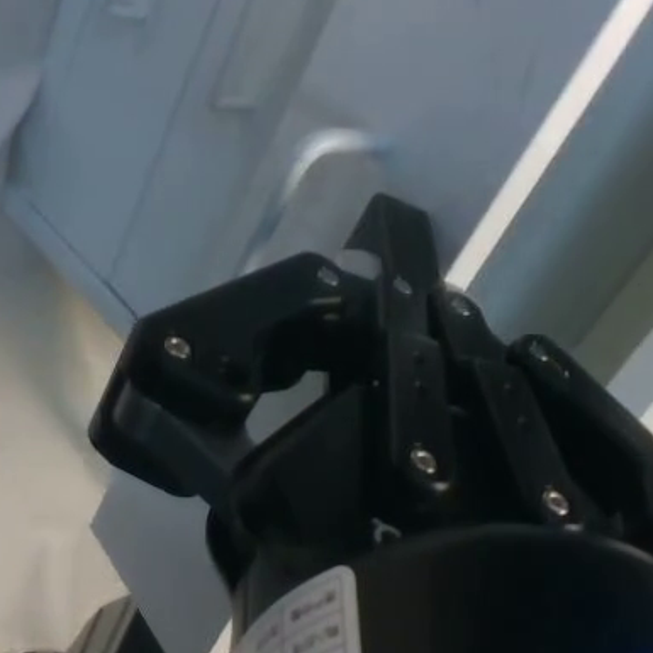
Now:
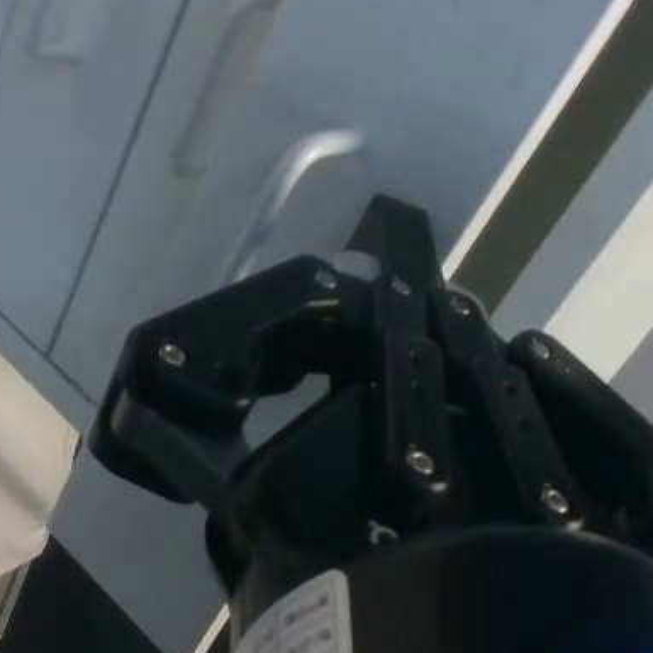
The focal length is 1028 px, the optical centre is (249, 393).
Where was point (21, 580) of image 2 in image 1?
[133, 608]
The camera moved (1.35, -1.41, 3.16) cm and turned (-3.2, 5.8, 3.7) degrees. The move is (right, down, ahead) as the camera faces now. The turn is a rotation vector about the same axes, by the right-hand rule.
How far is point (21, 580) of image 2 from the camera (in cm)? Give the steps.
Same point in image 1: (133, 608)
Lens distortion: small
Corrected for the turn = (133, 608) rotated by (3.2, -5.8, -3.7) degrees = (40, 562)
Shift in x = 40 - 21 = 19 px
Pixels from centre = 40 - 249 = -209 px
Depth = (focal length × move right - pixels from centre × move ahead) / shift = (1028 × 1.35 - (-209) × 3.16) / 19 = (1387.8 - (-660.44)) / 19 = 2048.24 / 19 = 107.8 cm
